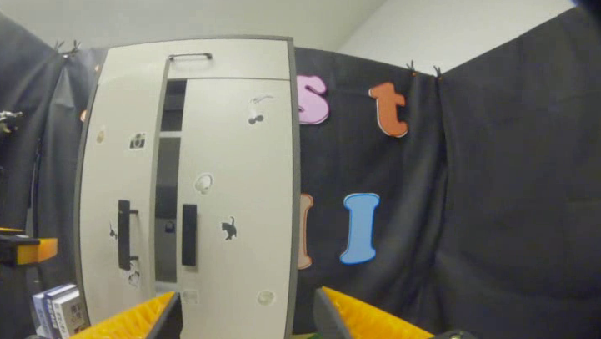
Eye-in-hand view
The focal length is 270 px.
> quick q: the point at 418,131 farther from cam than the point at 141,37?
no
> Depth check: which is nearer the camera, the point at 345,3 or the point at 37,192?
point at 37,192
> Nearer to camera: the point at 366,63, or the point at 351,258?
point at 351,258
> If I'm looking through this camera, how far away is the point at 198,37? Answer in cm. Leave out the unit.
61.4
> I'm wondering how far the point at 37,192 is from the point at 198,37. Answer in cm. Leave out the unit.
85.9
